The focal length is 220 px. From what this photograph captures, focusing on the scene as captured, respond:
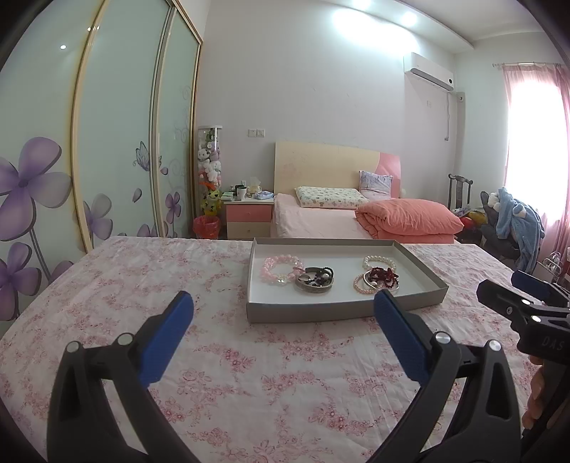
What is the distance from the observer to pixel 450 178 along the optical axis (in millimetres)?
2015

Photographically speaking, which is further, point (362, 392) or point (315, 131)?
point (315, 131)

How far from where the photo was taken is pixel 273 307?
0.256 metres

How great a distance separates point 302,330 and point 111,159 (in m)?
1.208

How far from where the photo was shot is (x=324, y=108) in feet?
6.770

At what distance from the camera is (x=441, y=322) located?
25.3 centimetres

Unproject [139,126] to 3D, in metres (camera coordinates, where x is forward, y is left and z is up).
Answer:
(1.049, 0.921, 0.675)

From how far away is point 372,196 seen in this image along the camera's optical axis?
6.884 feet

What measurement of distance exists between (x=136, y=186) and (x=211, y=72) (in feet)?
5.181

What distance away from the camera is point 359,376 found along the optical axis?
18.9 centimetres

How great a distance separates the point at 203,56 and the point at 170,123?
1062 mm

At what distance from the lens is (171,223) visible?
1.700 meters

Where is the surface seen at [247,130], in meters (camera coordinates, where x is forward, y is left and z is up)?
(2.086, 0.382, 1.067)

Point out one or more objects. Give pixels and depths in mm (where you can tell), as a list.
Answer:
- pink bead bracelet [276,267]
- dark red bead string [382,275]
- floral cloth [249,374]: 192 mm
- small pink pearl bracelet [362,284]
- red bin [206,228]: 1924 mm
- shallow grey cardboard tray [341,310]: 266 mm

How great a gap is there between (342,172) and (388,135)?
78.6 centimetres

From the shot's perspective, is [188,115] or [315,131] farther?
[315,131]

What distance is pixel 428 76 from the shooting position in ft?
5.949

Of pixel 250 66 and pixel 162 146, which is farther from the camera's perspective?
pixel 250 66
